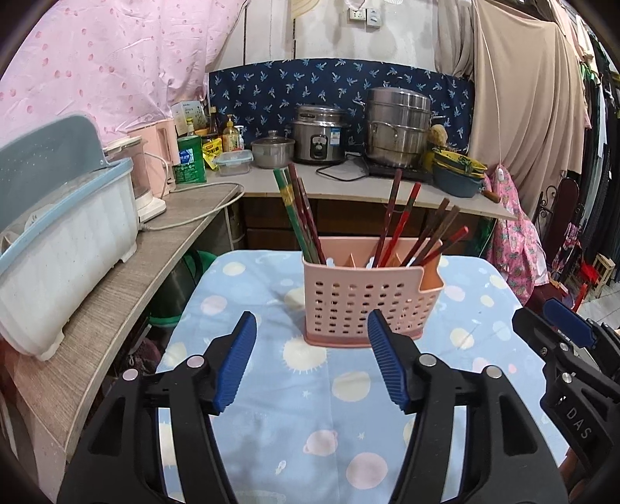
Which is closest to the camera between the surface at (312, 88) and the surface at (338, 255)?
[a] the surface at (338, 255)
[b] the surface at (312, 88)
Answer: a
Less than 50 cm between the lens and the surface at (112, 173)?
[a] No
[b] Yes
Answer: b
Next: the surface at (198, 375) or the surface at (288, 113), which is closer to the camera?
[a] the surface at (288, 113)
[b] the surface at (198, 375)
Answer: b
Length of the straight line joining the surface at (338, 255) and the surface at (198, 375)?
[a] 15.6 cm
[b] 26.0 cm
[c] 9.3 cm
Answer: b
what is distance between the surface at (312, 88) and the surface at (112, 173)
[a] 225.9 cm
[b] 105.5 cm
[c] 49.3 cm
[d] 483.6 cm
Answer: b
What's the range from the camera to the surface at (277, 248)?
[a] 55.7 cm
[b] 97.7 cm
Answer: b
